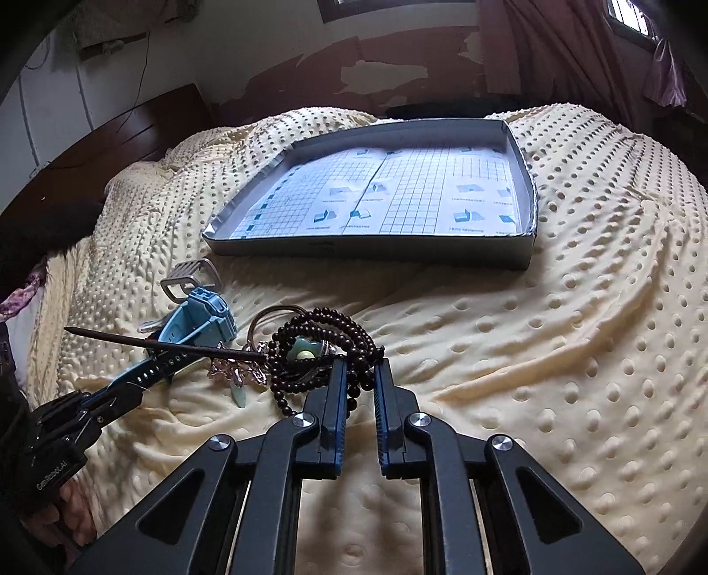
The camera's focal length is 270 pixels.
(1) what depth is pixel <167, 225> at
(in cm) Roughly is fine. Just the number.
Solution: 37
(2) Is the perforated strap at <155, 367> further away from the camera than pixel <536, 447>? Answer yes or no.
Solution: Yes.
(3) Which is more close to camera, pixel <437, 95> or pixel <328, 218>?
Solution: pixel <328, 218>
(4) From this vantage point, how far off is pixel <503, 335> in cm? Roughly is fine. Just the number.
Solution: 14
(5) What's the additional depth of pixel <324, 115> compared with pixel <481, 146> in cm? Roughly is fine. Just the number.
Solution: 22
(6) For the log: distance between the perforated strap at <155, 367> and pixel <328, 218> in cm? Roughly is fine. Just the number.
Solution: 21
